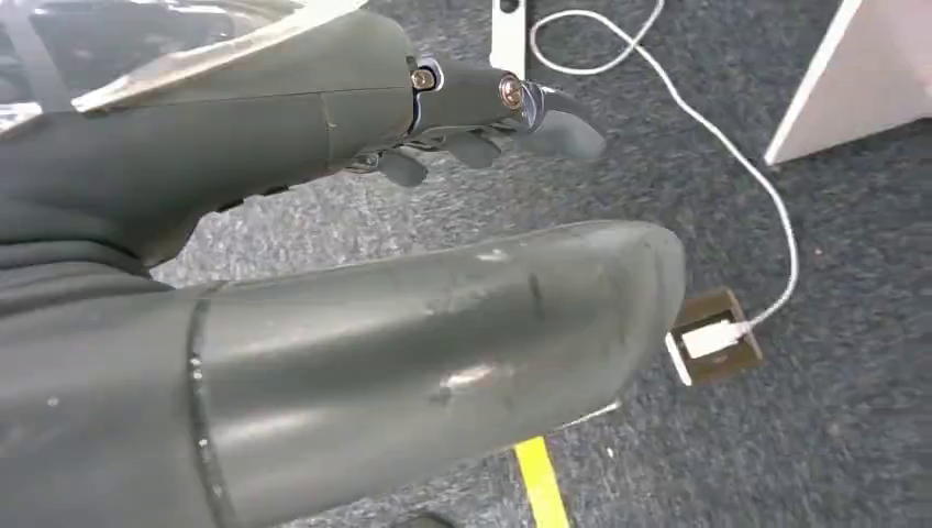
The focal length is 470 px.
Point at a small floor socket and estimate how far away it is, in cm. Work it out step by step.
Pixel: (710, 356)
Endpoints: (696, 297), (722, 377)
Span in pixels = √((722 - 696)² + (377 - 297)²) = 84 px
Physical span ≈ 12.1 cm
Depth = focal length × physical span / span in pixels = 470 × 12.1 / 84 = 67.7 cm
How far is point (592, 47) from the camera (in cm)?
83.1
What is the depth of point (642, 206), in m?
0.757
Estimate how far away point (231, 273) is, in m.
0.829
